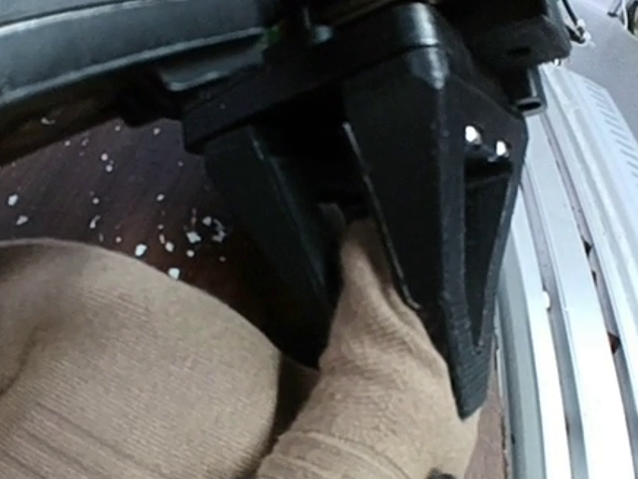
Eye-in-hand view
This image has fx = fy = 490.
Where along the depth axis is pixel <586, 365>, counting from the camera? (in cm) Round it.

approximately 16 cm

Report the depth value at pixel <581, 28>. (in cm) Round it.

approximately 41 cm

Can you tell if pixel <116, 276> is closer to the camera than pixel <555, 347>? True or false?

true

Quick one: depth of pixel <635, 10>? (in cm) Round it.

approximately 53 cm

